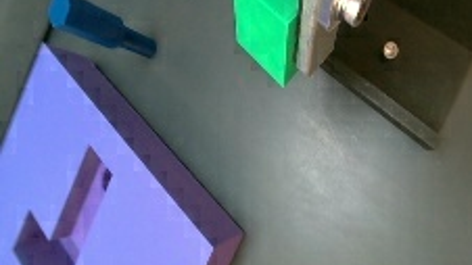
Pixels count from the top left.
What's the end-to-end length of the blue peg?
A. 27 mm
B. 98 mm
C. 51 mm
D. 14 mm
B
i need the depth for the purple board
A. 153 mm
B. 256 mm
B
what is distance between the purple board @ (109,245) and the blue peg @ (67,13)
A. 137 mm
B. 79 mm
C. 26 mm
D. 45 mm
A
